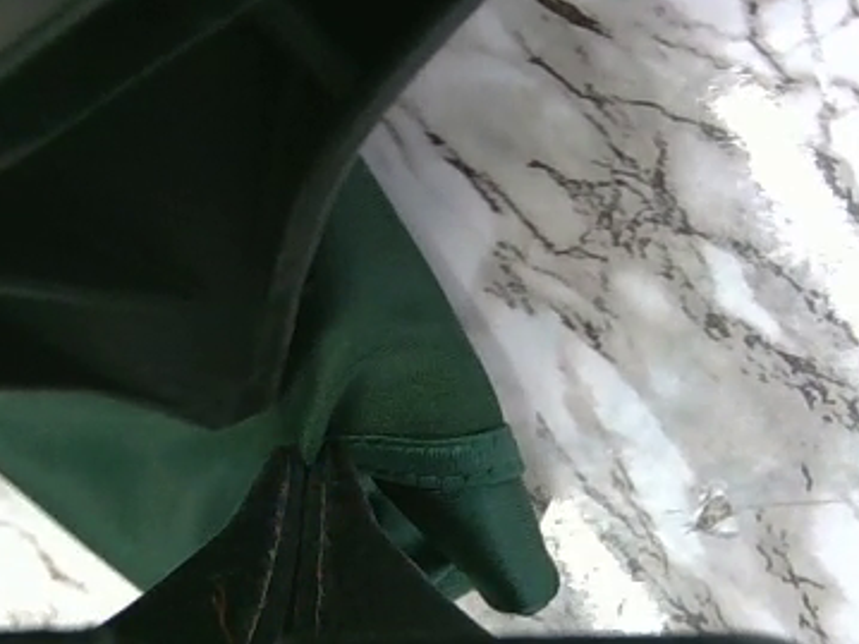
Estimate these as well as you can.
1. Measure how far the marble at pixel (752, 175) is from the gripper's fingertips. A rough figure will do.
Distance is 8cm.
